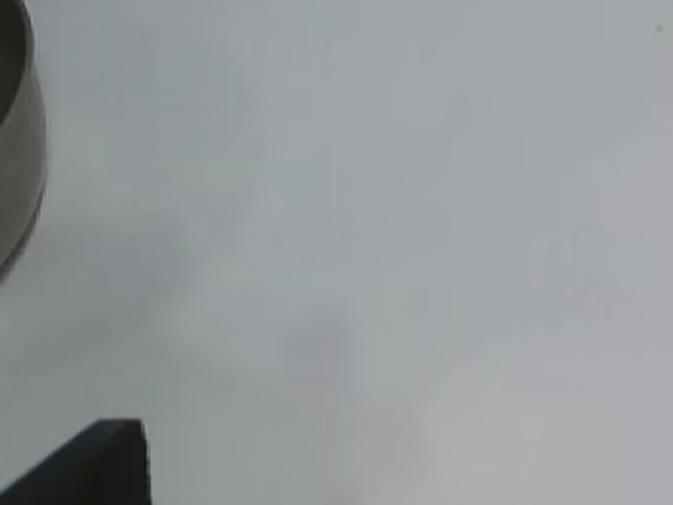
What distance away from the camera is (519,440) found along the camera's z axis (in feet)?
1.200

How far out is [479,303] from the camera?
1.337 feet

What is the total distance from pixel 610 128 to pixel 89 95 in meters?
0.261

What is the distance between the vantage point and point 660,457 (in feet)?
1.167

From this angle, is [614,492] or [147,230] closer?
[614,492]

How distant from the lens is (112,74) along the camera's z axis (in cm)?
52.4

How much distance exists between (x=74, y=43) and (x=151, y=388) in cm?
22.9

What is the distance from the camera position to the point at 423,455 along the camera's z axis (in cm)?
36.6

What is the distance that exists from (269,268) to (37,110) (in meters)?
0.119

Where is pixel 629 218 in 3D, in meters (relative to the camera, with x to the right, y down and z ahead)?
(0.129, -0.015, 0.428)

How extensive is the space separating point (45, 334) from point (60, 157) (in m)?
0.104

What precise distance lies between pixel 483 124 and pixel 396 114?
0.043 metres

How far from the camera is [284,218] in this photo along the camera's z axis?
448mm

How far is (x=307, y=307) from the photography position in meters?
0.415

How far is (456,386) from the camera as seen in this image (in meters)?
0.384

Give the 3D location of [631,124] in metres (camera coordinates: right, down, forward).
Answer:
(0.142, -0.062, 0.465)

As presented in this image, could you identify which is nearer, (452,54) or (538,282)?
(538,282)

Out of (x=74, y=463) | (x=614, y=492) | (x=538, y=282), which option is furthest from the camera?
(x=538, y=282)

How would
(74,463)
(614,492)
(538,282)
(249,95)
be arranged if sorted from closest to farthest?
(74,463) < (614,492) < (538,282) < (249,95)

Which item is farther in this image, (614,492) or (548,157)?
(548,157)

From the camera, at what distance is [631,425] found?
36.5 cm

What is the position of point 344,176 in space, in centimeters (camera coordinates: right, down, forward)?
(0.4, -3.6, 46.2)

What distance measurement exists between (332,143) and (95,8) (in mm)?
176
